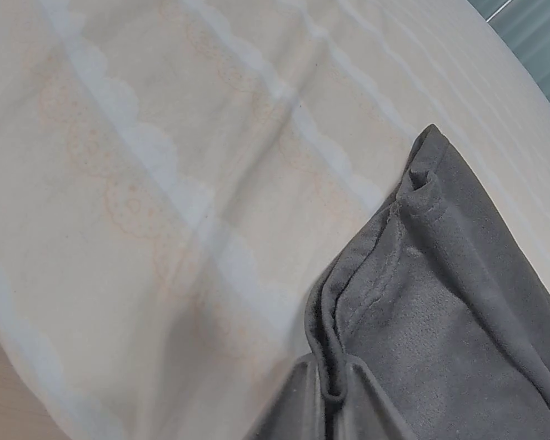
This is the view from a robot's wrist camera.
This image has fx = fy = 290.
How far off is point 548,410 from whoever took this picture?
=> It's roughly 14.2 cm from the lens.
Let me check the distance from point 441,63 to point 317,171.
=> Straight line: 28.1 cm.
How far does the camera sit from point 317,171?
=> Maybe 13.8 cm.
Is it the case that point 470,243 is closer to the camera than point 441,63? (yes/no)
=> yes
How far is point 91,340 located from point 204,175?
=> roughly 7.1 cm
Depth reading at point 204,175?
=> About 11.5 cm from the camera.
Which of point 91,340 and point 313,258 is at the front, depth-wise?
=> Point 91,340 sits closer.
